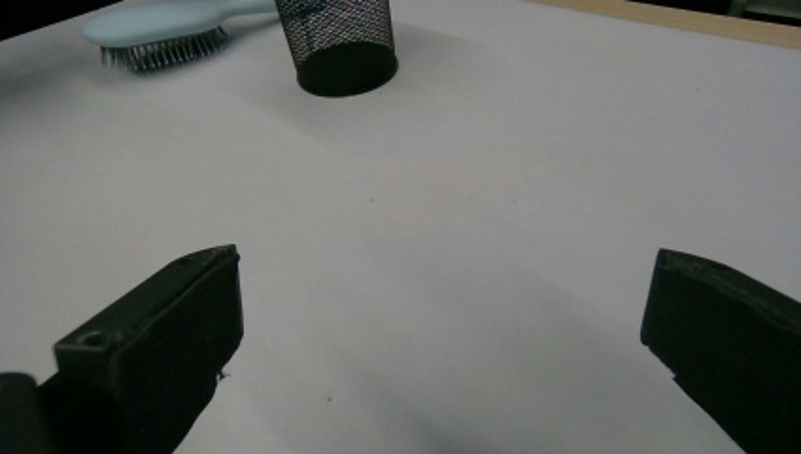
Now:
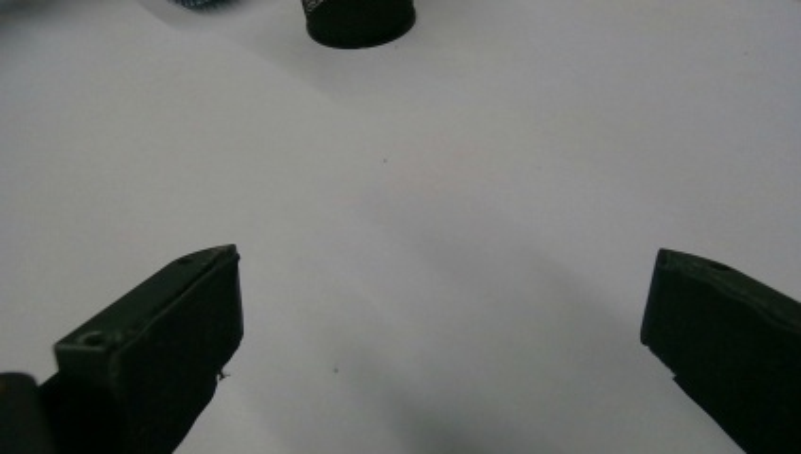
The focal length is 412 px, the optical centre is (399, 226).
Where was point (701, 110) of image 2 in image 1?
[660, 143]
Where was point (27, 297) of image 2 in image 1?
[36, 343]
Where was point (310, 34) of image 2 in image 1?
[300, 85]
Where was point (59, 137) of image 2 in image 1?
[66, 189]
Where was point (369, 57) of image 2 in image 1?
[355, 104]
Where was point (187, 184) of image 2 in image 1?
[188, 229]
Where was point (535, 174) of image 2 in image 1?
[510, 208]
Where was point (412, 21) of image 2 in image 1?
[395, 69]
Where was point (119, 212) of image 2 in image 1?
[124, 258]
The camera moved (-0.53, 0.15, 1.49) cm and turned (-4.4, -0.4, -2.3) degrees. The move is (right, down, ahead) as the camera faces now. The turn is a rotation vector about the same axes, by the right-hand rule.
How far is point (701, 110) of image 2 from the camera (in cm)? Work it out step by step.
In image 1: (660, 143)
Lens distortion: small
Corrected for the turn = (660, 143) rotated by (4.4, 0.4, 2.3) degrees = (673, 120)
Shift in x = 673 − 701 = -28 px
Pixels from centre = 673 − 399 = 274 px
Depth = (focal length × move right − pixels from centre × move ahead) / shift = (412 × (-0.53) − 274 × 1.49) / (-28) = (-218.36 − 408.26) / (-28) = -626.62 / (-28) = 22.4 cm
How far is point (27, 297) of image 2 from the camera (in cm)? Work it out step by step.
In image 1: (36, 343)
Lens distortion: small
Corrected for the turn = (36, 343) rotated by (4.4, 0.4, 2.3) degrees = (44, 295)
Shift in x = 44 − 27 = 17 px
Pixels from centre = 44 − 399 = -355 px
Depth = (focal length × move right − pixels from centre × move ahead) / shift = (412 × (-0.53) − (-355) × 1.49) / 17 = (-218.36 − (-528.95)) / 17 = 310.59 / 17 = 18.3 cm
